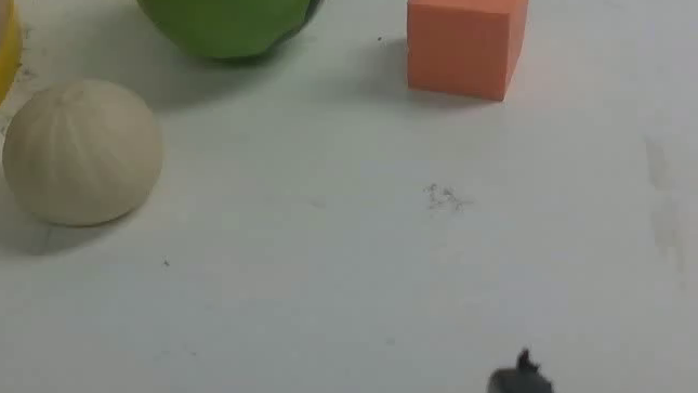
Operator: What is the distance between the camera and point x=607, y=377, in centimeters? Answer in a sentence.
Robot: Point x=607, y=377 is at a depth of 26.2 cm.
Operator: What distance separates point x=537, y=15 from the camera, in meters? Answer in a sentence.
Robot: The range from the camera to point x=537, y=15 is 0.376 m.
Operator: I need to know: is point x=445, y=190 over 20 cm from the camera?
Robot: yes
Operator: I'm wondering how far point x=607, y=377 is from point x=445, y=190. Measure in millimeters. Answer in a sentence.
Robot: Point x=445, y=190 and point x=607, y=377 are 81 mm apart.
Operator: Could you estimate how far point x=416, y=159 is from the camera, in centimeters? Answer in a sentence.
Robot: In camera coordinates, point x=416, y=159 has a depth of 32.6 cm.
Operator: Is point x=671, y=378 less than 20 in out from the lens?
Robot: yes
